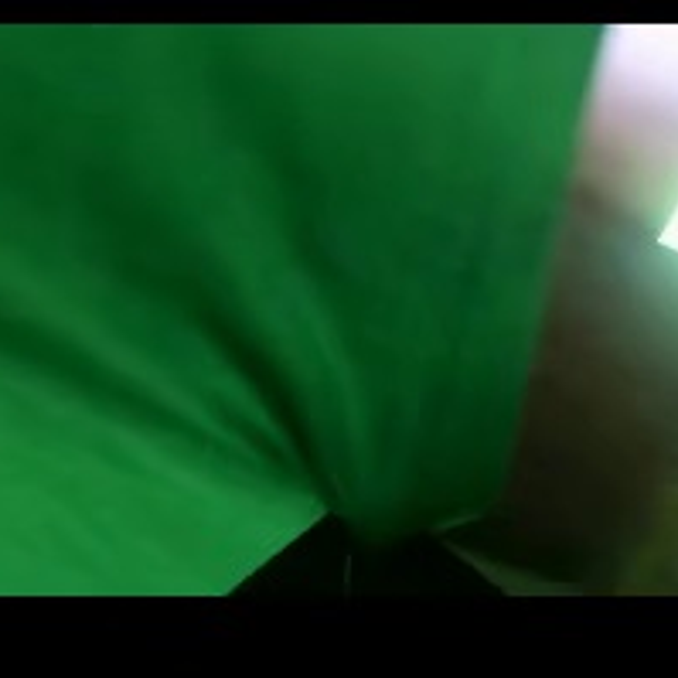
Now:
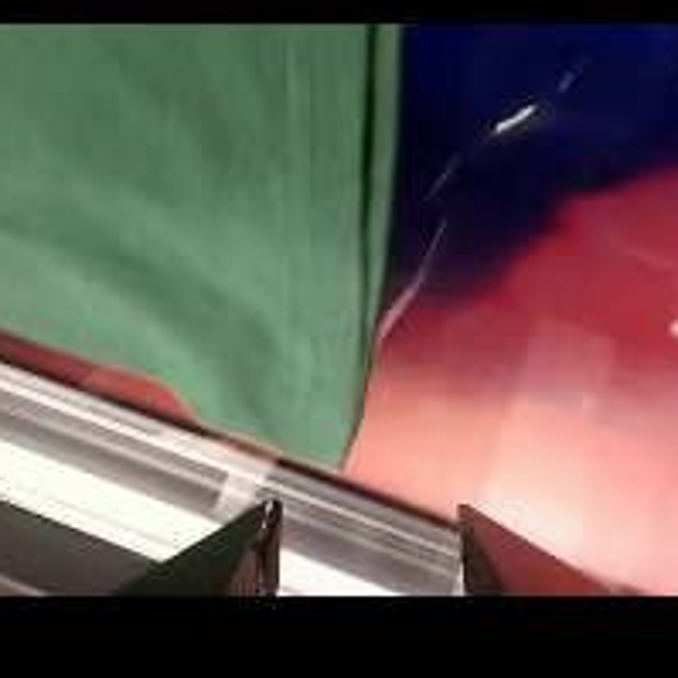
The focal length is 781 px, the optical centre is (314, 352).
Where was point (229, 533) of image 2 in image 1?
on the gripper
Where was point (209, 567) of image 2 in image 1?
on the gripper
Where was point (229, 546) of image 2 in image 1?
on the gripper
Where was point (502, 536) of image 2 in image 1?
on the gripper
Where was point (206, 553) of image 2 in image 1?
on the gripper
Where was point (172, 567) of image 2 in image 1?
on the gripper
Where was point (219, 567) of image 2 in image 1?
on the gripper
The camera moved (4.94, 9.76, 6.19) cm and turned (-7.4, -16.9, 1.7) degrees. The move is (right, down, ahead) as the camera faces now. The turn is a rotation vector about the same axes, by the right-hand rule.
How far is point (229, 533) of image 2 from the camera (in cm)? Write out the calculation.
Same point in image 1: it moves with the camera, so can't triangulate
Depth by eye ≈ 16.8 cm
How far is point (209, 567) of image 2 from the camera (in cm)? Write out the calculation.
Same point in image 1: it moves with the camera, so can't triangulate
Depth by eye ≈ 14.7 cm
